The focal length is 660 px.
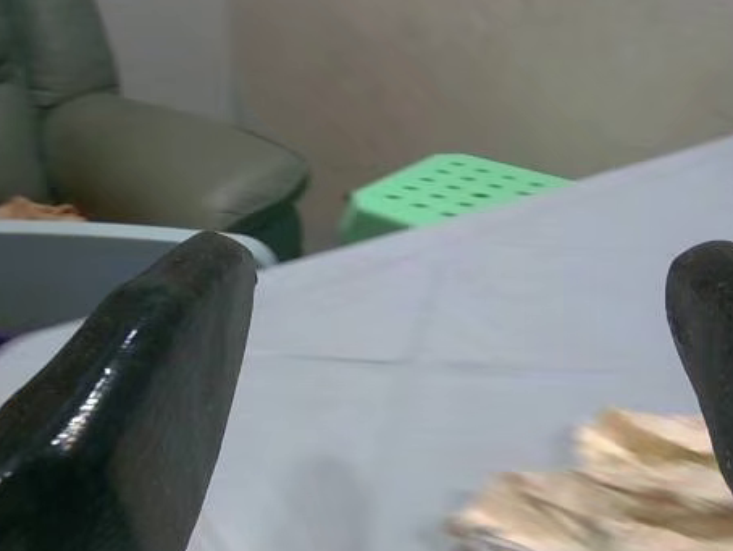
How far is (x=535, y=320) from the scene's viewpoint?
0.335m

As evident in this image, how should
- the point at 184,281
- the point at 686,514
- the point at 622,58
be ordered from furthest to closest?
the point at 622,58
the point at 686,514
the point at 184,281

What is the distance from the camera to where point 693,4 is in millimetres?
761

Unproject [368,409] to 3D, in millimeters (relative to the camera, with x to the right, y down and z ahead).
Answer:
(1, 53, 268)

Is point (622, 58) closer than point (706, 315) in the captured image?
No

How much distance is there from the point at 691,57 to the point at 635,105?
0.087m

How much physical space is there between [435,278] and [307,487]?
162 mm

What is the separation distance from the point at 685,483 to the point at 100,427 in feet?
0.667

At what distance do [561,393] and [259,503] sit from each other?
0.445 feet

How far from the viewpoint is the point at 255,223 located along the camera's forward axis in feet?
2.872

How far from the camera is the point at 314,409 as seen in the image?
26.6 centimetres

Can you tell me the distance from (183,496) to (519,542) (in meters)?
0.152

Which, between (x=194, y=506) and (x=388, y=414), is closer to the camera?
(x=194, y=506)

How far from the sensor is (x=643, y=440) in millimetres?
238

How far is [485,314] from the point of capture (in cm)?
33.7

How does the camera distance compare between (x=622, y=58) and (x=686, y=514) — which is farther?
(x=622, y=58)

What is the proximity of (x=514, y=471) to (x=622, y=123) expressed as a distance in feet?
2.327

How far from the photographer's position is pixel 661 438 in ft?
0.775

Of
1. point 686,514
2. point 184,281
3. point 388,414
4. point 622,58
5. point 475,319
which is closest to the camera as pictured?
point 184,281

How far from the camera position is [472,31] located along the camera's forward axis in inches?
37.53

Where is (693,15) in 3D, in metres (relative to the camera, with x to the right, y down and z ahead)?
(0.403, -0.320, 0.764)

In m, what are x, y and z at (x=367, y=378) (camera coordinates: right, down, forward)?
(0.001, 0.044, 0.285)

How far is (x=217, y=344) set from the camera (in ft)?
0.286
